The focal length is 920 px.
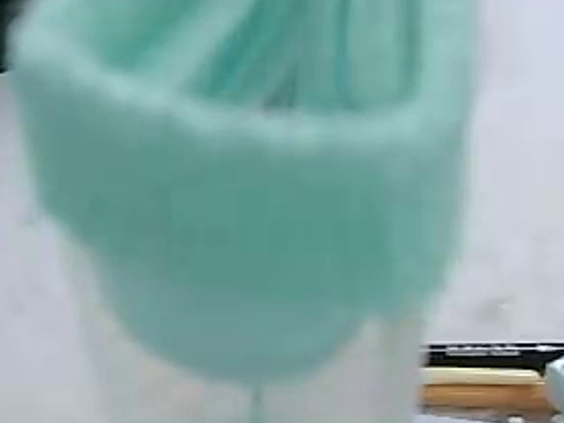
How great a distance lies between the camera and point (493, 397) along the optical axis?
298 millimetres

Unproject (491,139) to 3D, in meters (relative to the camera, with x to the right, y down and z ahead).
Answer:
(0.093, -0.032, 0.412)

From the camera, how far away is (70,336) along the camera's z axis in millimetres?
338

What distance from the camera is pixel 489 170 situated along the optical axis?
396 mm

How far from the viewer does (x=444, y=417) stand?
0.293m

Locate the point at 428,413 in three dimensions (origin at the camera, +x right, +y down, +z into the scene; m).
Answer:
(0.049, 0.067, 0.302)

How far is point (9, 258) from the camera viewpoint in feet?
1.223

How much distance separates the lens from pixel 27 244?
1.241 ft

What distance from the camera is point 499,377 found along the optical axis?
0.299 m

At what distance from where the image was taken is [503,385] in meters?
0.299

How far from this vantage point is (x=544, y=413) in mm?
296

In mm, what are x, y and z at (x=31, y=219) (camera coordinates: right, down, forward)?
(-105, 4, 390)

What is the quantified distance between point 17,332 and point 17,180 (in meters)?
0.092
